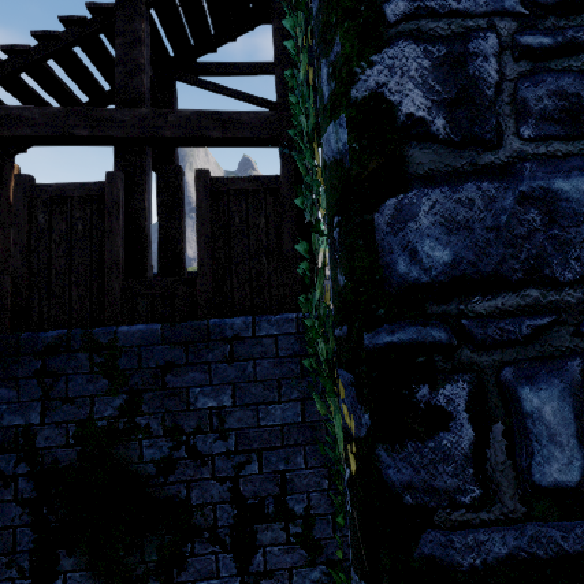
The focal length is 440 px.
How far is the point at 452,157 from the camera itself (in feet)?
5.87

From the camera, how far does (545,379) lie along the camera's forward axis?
1696 millimetres

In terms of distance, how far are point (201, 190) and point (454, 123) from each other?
11.8 feet

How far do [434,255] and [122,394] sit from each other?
10.0 feet

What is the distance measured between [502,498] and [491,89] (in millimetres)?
1702

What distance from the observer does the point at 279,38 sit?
5687 mm

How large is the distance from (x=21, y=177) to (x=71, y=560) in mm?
3718

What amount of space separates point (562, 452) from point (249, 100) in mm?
6734

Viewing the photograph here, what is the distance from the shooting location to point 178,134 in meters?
5.46

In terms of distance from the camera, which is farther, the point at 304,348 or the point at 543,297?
the point at 304,348

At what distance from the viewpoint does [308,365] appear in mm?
3207

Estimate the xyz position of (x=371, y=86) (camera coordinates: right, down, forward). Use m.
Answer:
(0.37, -0.94, 1.91)

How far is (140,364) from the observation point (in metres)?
3.89

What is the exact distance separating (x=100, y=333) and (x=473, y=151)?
10.9 feet

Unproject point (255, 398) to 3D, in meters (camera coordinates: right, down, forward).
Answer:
(-0.29, 0.89, 3.86)

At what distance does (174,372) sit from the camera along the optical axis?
12.7ft

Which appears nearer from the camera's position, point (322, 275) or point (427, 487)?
point (427, 487)

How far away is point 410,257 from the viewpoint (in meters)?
1.80

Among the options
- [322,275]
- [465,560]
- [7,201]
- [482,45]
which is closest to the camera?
[465,560]

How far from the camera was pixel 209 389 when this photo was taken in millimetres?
3872

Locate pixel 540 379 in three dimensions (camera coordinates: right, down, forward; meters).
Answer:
(1.01, 0.35, 1.70)

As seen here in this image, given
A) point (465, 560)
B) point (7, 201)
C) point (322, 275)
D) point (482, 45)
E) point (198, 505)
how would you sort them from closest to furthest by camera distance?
point (465, 560) < point (482, 45) < point (322, 275) < point (198, 505) < point (7, 201)

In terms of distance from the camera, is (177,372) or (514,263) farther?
(177,372)
